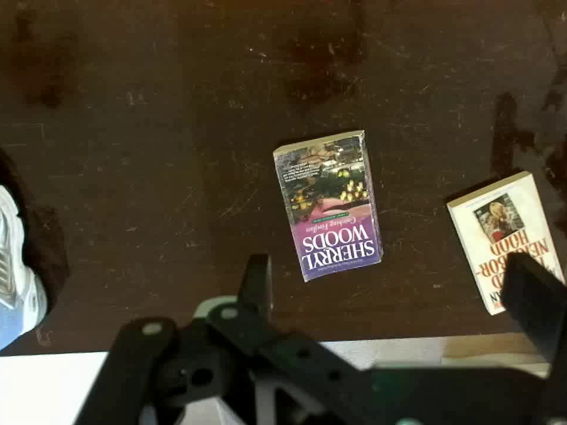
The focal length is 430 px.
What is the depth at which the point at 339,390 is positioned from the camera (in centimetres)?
8.0

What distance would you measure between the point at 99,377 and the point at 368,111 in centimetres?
47.6

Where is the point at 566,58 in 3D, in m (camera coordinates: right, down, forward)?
(0.324, -0.177, 0.480)

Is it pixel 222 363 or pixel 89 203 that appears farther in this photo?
pixel 89 203

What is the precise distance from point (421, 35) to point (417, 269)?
0.990ft

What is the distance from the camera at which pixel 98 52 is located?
51.9cm

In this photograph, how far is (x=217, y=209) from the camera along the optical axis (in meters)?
0.580

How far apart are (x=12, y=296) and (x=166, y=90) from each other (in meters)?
0.329

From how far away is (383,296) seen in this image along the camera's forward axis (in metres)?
0.610

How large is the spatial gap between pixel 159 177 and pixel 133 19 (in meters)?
0.186

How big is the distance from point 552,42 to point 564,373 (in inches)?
20.40

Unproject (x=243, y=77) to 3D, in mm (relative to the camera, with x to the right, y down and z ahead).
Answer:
(-47, -159, 516)

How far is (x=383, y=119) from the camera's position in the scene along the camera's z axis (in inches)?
20.50

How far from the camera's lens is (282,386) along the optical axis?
8.9cm

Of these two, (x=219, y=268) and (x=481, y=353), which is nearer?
(x=219, y=268)

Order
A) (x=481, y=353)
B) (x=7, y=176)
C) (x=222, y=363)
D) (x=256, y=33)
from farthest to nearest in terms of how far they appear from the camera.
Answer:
(x=481, y=353) → (x=7, y=176) → (x=256, y=33) → (x=222, y=363)

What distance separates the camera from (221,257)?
605 mm

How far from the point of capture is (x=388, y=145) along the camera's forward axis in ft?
1.743

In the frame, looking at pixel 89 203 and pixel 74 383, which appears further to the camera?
pixel 74 383

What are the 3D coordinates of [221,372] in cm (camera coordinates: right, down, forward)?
(-1.6, 4.2, 11.5)

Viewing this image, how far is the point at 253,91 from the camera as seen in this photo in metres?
0.522

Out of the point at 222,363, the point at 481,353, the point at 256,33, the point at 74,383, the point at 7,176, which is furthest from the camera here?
the point at 481,353

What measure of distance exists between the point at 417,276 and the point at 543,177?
20.5 centimetres
